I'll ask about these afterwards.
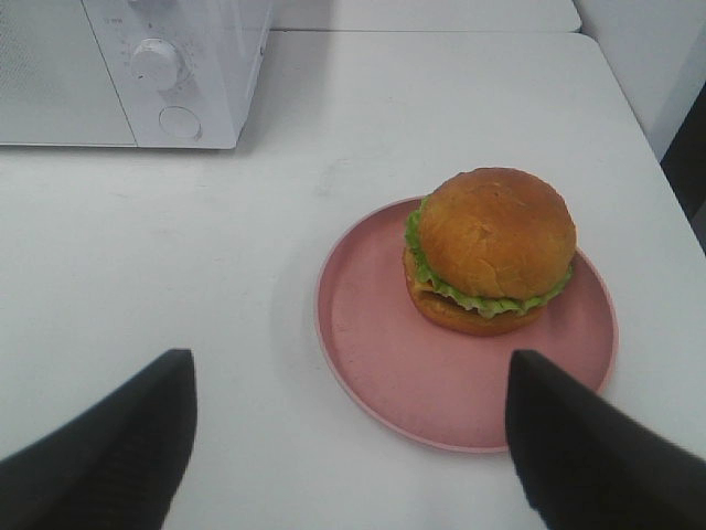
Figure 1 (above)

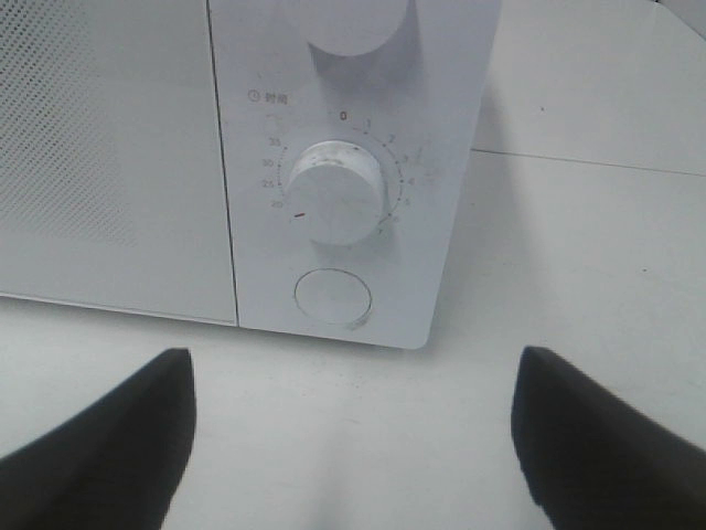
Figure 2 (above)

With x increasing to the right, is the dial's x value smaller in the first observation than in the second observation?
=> Yes.
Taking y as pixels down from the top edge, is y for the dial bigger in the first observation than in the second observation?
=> No.
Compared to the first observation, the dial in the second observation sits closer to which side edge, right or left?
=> Right.
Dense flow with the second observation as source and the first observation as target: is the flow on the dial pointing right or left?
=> Left.
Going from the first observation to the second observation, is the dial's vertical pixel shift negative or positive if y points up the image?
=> Negative.
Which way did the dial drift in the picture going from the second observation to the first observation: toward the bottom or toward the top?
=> Toward the top.
